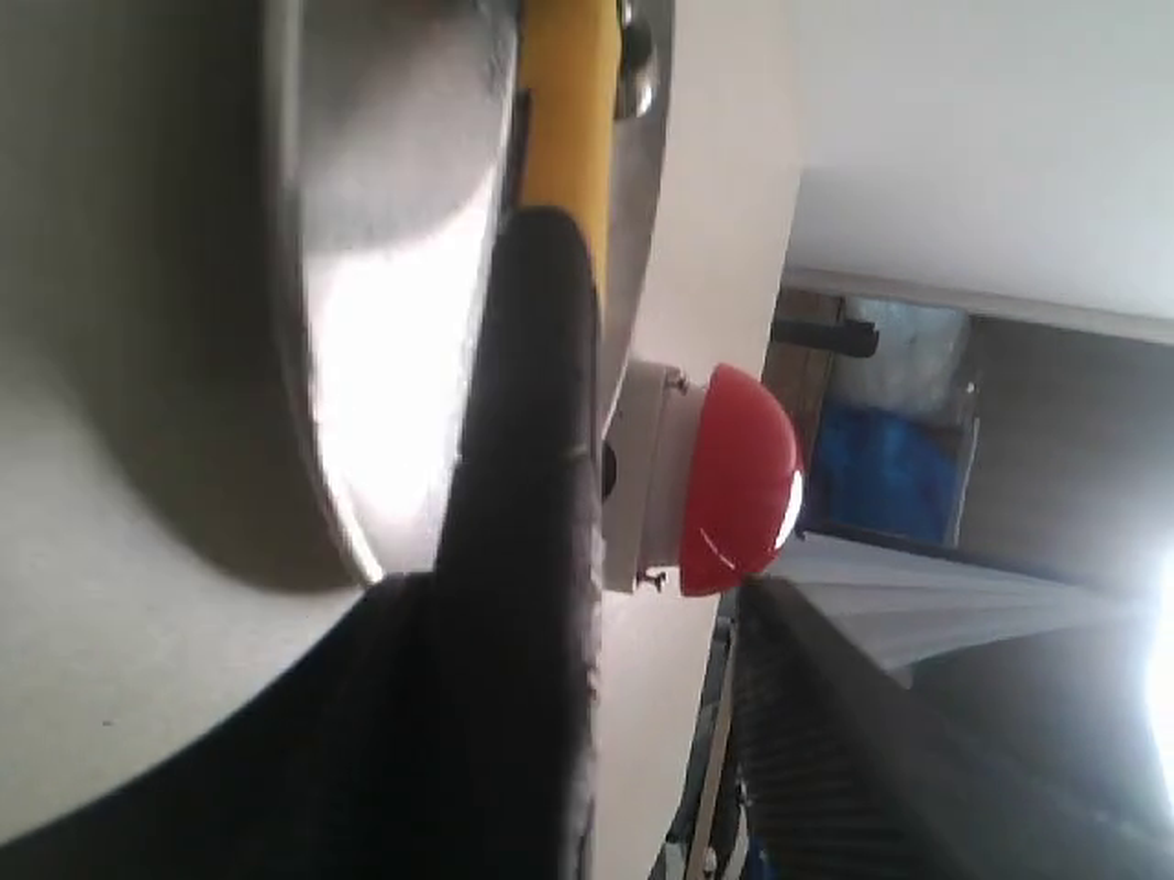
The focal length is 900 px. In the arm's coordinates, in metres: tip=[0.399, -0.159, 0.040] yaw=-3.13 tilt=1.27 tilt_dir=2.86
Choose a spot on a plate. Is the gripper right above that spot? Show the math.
Plate: pixel (386, 275)
Where the gripper would land: (190, 534)
Gap right in the image ≈ 0.060 m
Gap up in the image ≈ 0.012 m
Image right, in the arm's axes = (cos(yaw), sin(yaw)) = (cos(-3.13), sin(-3.13)) = (-1.000, -0.012)
Image up, in the arm's axes = (-sin(yaw), cos(yaw)) = (0.012, -1.000)
Move = gap right × image right + gap up × image up = 0.060 × (-1.000, -0.012) + 0.012 × (0.012, -1.000) = (-0.060, -0.013) m
New position = tip + move = (0.399, -0.159) + (-0.060, -0.013) = (0.339, -0.172) m
Length of the move = √((-0.060)² + (-0.013)²) = 0.061 m
Lined up (within 0.02 m)? 0.061 ≥ 0.02, so no
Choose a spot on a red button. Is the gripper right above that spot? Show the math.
Red button: pixel (742, 483)
Where the gripper would land: (190, 534)
Gap right in the image ≈ 0.169 m
Gap up in the image ≈ -0.115 m (as if seen from straight overhead; perspective puts the point's pixel above the landing spot)
Image right, in the arm's axes = (cos(yaw), sin(yaw)) = (cos(-3.13), sin(-3.13)) = (-1.000, -0.012)
Image up, in the arm's axes = (-sin(yaw), cos(yaw)) = (0.012, -1.000)
Move = gap right × image right + gap up × image up = 0.169 × (-1.000, -0.012) + (-0.115) × (0.012, -1.000) = (-0.170, 0.113) m
New position = tip + move = (0.399, -0.159) + (-0.170, 0.113) = (0.229, -0.046) m
Length of the move = √((-0.170)² + 0.113²) = 0.204 m
Lined up (within 0.02 m)? 0.204 ≥ 0.02, so no
